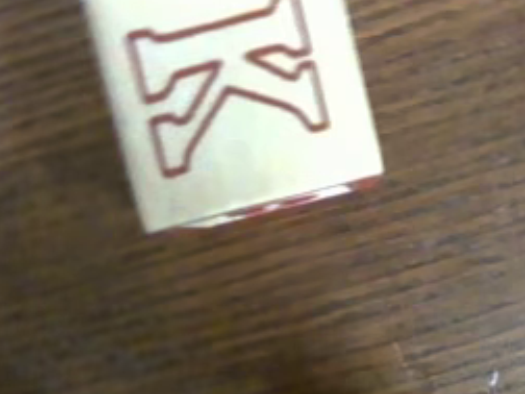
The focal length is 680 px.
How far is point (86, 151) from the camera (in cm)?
10.7
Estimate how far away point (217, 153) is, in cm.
7.9
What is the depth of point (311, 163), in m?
0.079
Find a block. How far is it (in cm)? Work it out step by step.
Position in the image: (217, 19)
Endpoints: (112, 106), (355, 47)
Size in pixels = √((355 − 112)² + (106 − 47)²) = 250 px
Real size ≈ 2.9 cm
Distance = focal length × real size / size in pixels = 680 × 2.9 / 250 = 7.9 cm
